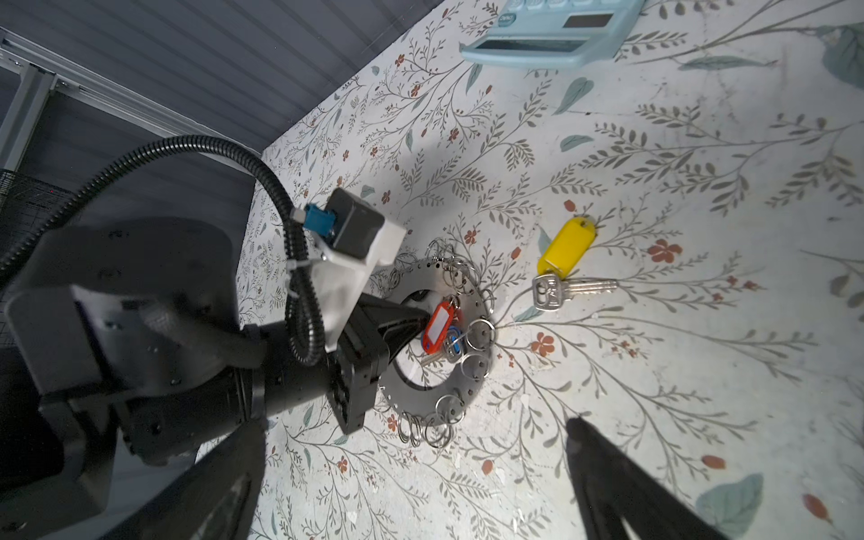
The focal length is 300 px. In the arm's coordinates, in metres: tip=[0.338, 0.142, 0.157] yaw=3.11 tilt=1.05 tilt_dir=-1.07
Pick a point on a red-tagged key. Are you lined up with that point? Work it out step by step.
Red-tagged key: pixel (439, 323)
Going straight down, the gripper lands at: (564, 410)
Gap right in the image ≈ -0.091 m
Gap up in the image ≈ 0.064 m
Image right, in the arm's axes = (cos(yaw), sin(yaw)) = (cos(3.11), sin(3.11)) = (-1.000, 0.032)
Image up, in the arm's axes = (-sin(yaw), cos(yaw)) = (-0.032, -1.000)
Move = gap right × image right + gap up × image up = -0.091 × (-1.000, 0.032) + 0.064 × (-0.032, -1.000) = (0.089, -0.067) m
Target = tip + move = (0.338, 0.142) + (0.089, -0.067) = (0.427, 0.075) m
Length of the move = √(0.089² + (-0.067)²) = 0.111 m
Lined up (within 0.02 m)? 0.111 ≥ 0.02, so no
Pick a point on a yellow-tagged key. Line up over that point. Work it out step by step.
Yellow-tagged key: pixel (574, 239)
Going straight down, the gripper lands at: (564, 410)
Gap right in the image ≈ 0.029 m
Gap up in the image ≈ 0.104 m
Image right, in the arm's axes = (cos(yaw), sin(yaw)) = (cos(3.11), sin(3.11)) = (-1.000, 0.032)
Image up, in the arm's axes = (-sin(yaw), cos(yaw)) = (-0.032, -1.000)
Move = gap right × image right + gap up × image up = 0.029 × (-1.000, 0.032) + 0.104 × (-0.032, -1.000) = (-0.032, -0.103) m
Target = tip + move = (0.338, 0.142) + (-0.032, -0.103) = (0.306, 0.039) m
Length of the move = √((-0.032)² + (-0.103)²) = 0.108 m
Lined up before moving (within 0.02 m)? 0.108 ≥ 0.02, so no
